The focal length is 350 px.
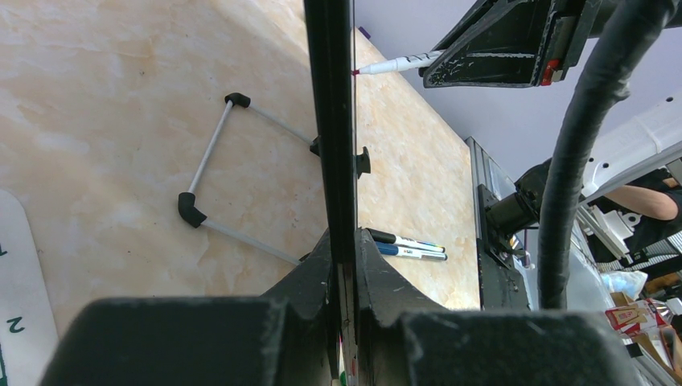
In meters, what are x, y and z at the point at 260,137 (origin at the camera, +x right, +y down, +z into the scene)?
(-0.082, -0.053, 0.329)

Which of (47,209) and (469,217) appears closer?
(47,209)

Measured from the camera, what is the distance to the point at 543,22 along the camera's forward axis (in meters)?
0.232

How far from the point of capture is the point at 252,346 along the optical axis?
33 mm

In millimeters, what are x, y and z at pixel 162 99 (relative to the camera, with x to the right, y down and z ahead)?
(-147, -75, 275)

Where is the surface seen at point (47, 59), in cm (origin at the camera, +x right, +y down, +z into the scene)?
(-19.8, -8.8, 22.7)

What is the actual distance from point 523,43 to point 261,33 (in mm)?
318

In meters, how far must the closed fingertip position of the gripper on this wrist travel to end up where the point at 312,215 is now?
0.175

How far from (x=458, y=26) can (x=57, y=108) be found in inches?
10.93

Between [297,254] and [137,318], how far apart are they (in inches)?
10.01

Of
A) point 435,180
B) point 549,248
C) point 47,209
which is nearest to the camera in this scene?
point 549,248

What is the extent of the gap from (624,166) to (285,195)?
1.551 feet

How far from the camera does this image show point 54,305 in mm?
164

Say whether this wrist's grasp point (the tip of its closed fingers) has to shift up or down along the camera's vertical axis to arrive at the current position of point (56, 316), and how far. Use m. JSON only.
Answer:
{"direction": "down", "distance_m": 0.039}

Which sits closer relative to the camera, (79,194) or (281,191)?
(79,194)

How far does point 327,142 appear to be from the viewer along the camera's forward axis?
0.069 meters

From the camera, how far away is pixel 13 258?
0.164 m

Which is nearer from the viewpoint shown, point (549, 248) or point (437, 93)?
point (549, 248)

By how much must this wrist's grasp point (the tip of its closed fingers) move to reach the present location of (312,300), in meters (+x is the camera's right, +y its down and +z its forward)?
(-0.008, 0.005, -0.071)

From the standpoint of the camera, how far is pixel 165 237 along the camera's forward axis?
0.217 meters

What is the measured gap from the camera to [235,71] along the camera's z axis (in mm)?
359

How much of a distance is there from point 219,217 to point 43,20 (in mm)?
184

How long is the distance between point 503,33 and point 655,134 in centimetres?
36.9

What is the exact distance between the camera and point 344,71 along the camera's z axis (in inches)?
2.37

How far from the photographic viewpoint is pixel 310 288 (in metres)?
0.085

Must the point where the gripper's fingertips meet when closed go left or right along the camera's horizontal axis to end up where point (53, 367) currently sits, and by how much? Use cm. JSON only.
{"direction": "left", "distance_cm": 2.6}

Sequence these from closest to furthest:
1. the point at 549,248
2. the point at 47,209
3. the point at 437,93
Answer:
the point at 549,248
the point at 47,209
the point at 437,93
